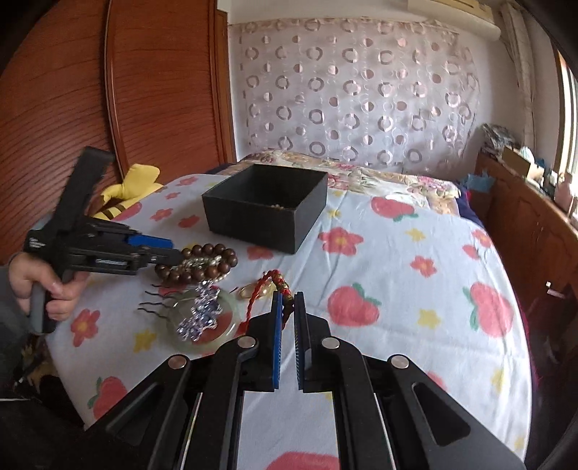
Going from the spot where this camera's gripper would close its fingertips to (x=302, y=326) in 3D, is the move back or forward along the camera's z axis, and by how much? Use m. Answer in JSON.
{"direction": "back", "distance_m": 0.039}

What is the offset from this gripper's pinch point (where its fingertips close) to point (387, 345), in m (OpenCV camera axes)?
(0.081, 0.047, 0.027)

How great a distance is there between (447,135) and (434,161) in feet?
0.979

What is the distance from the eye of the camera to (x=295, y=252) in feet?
0.821

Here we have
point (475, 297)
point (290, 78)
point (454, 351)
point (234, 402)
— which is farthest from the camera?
point (290, 78)

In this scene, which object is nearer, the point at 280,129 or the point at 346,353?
the point at 346,353

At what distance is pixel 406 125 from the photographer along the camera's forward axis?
5.153 feet

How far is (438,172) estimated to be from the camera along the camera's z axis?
164.3 centimetres

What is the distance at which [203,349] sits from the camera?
160 millimetres

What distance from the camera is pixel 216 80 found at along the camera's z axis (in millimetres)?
1042

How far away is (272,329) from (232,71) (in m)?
2.533

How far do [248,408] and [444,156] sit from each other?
221.5 centimetres

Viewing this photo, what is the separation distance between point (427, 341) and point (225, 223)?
0.837ft

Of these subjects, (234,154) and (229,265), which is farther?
(234,154)

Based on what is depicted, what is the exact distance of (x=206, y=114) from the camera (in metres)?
1.086

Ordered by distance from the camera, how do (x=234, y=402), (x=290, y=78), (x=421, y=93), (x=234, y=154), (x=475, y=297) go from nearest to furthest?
(x=234, y=402) → (x=475, y=297) → (x=421, y=93) → (x=290, y=78) → (x=234, y=154)

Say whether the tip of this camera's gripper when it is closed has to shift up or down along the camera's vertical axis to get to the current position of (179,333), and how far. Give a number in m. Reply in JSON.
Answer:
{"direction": "down", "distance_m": 0.043}

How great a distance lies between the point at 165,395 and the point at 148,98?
112.3 centimetres

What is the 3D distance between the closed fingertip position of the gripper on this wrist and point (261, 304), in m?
0.077

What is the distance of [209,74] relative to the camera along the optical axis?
976 mm

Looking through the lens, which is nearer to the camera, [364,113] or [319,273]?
[319,273]

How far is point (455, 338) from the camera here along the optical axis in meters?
0.148

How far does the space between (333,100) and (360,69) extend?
1.350ft

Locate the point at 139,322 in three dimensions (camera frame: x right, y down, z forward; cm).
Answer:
(-14.8, 7.8, 17.6)

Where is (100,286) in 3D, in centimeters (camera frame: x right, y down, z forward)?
(-24.6, 5.5, 21.1)

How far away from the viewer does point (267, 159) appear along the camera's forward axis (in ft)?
4.286

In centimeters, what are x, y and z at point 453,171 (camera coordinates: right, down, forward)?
(154.0, -67.2, 156.5)
